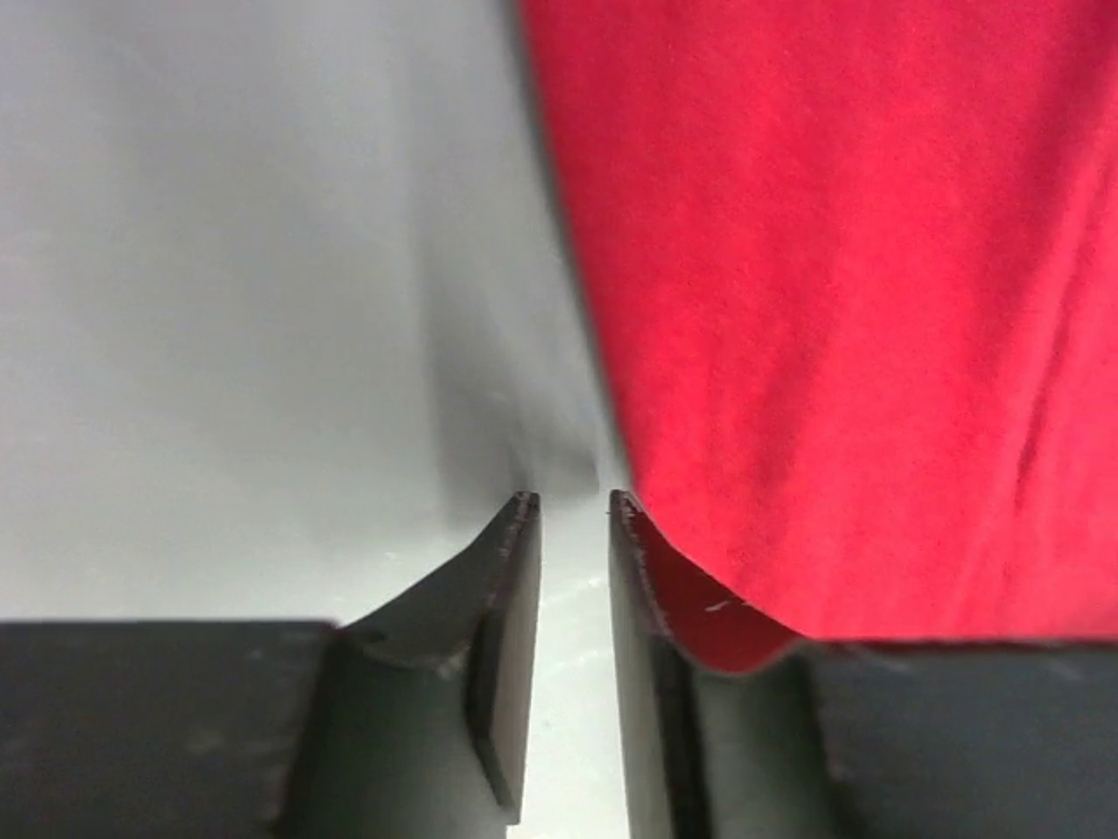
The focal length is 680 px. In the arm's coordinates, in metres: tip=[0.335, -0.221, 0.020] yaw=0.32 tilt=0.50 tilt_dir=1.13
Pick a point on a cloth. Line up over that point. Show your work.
Cloth: pixel (839, 298)
Spot straight below the gripper: (567, 500)
Gap right in the image ≈ 0.060 m
Gap up in the image ≈ 0.041 m
Image right, in the arm's axes = (cos(yaw), sin(yaw)) = (cos(0.32), sin(0.32)) = (0.949, 0.315)
Image up, in the arm's axes = (-sin(yaw), cos(yaw)) = (-0.315, 0.949)
Move = gap right · image right + gap up · image up = 0.060 · (0.949, 0.315) + 0.041 · (-0.315, 0.949) = (0.044, 0.058) m
Target = tip + move = (0.335, -0.221) + (0.044, 0.058) = (0.379, -0.163) m
Distance to move = √(0.044² + 0.058²) = 0.073 m
Lined up to begin with (within 0.02 m)? 0.073 ≥ 0.02, so no
